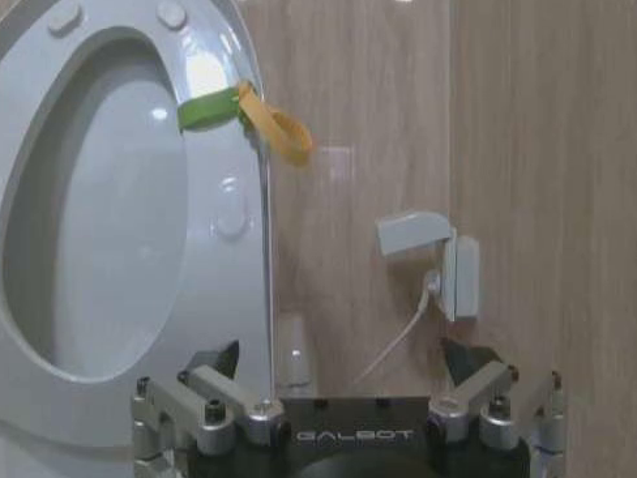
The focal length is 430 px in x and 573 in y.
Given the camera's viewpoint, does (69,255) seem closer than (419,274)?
Yes

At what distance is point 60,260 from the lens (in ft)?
1.647

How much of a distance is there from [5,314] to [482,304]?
0.600 meters

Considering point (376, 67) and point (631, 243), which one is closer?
point (631, 243)

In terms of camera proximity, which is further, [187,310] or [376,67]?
[376,67]

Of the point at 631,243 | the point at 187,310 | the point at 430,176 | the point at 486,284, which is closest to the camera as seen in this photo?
the point at 631,243

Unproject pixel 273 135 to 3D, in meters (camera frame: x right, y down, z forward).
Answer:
(-0.046, -0.079, 0.427)

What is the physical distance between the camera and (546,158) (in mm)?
461

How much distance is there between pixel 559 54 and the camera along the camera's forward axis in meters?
0.437

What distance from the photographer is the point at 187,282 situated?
0.428 meters

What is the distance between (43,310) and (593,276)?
0.574 meters

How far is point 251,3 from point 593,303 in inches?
26.92

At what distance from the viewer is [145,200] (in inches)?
19.99

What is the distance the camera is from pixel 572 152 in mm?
413

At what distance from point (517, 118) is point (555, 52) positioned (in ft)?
0.294

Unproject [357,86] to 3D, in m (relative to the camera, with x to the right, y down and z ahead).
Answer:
(0.073, -0.219, 0.803)

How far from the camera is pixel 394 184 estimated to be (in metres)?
0.804

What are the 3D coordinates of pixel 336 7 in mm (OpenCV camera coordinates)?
(33, -333, 799)

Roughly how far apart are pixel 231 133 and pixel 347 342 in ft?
1.464

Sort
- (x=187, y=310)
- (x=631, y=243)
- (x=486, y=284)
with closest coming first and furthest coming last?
(x=631, y=243), (x=187, y=310), (x=486, y=284)

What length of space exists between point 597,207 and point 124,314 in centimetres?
49.9

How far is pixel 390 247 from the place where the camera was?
2.173 feet

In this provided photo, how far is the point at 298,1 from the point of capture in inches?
31.51
